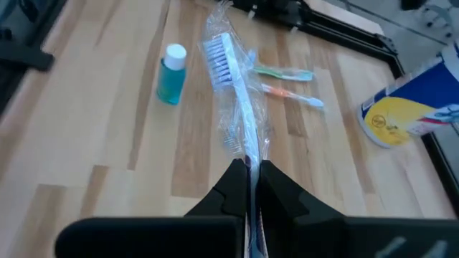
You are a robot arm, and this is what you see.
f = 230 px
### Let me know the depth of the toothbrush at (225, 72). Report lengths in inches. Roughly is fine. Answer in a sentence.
The toothbrush at (225, 72) appears at a camera distance of 4 in.

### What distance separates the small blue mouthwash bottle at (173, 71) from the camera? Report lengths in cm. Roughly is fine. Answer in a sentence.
The small blue mouthwash bottle at (173, 71) is at a depth of 28 cm.

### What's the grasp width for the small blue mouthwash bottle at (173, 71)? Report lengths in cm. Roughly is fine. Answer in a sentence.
The width of the small blue mouthwash bottle at (173, 71) is 3 cm.

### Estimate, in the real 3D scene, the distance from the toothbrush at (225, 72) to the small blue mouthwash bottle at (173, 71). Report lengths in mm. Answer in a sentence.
The direct distance between the toothbrush at (225, 72) and the small blue mouthwash bottle at (173, 71) works out to 179 mm.

